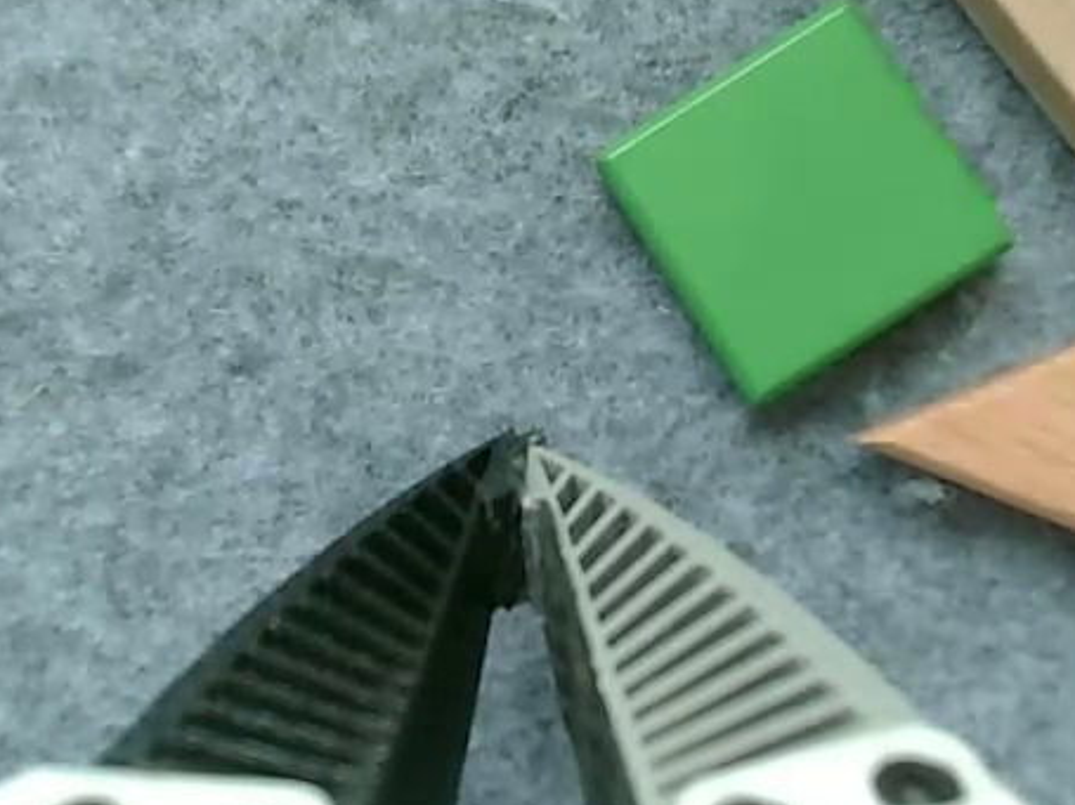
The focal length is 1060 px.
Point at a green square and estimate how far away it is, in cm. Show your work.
Position in the image: (806, 199)
Endpoints: (672, 287), (931, 119)
Size in the image = √((931 - 672)² + (287 - 119)²) = 309 px
Real size ≈ 3.5 cm
Depth = focal length · real size / size in the image = 1060 · 3.5 / 309 = 12.0 cm
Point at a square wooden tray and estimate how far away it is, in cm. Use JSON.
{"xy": [1073, 15], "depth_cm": 12.1}
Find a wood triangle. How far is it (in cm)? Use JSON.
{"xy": [1073, 456], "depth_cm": 11.7}
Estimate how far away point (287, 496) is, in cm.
13.6
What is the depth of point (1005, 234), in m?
0.120
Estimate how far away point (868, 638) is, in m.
0.128
